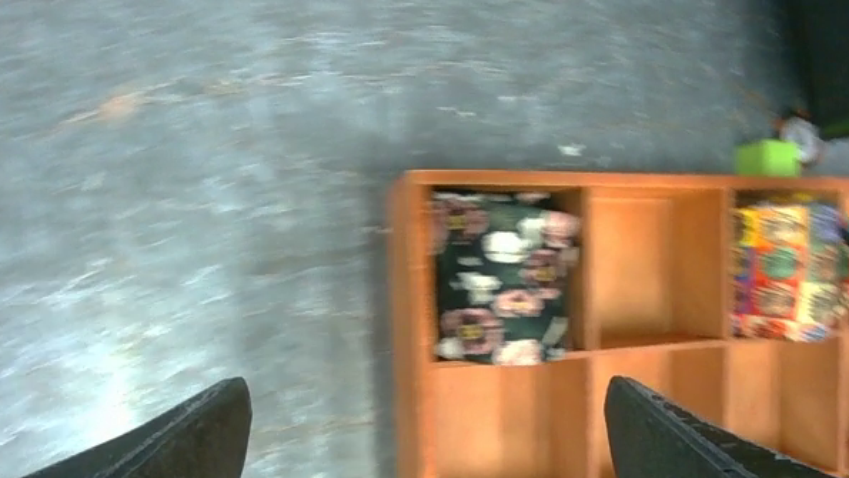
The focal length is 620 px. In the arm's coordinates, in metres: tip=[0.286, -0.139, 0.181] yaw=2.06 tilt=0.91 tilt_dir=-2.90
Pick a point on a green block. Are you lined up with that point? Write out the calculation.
Green block: at (766, 157)
Going straight down, the gripper lands at: (328, 349)
Offset right in the image ≈ 0.254 m
Offset up in the image ≈ 0.107 m
Image right, in the arm's axes = (cos(yaw), sin(yaw)) = (cos(2.06), sin(2.06)) = (-0.470, 0.883)
Image up, in the arm's axes = (-sin(yaw), cos(yaw)) = (-0.883, -0.470)
Move = offset right × image right + offset up × image up = 0.254 × (-0.470, 0.883) + 0.107 × (-0.883, -0.470) = (-0.214, 0.174) m
New position = tip + move = (0.286, -0.139) + (-0.214, 0.174) = (0.072, 0.035) m
Length of the move = √((-0.214)² + 0.174²) = 0.276 m
Lined up (within 0.02 m)? 0.276 ≥ 0.02, so no
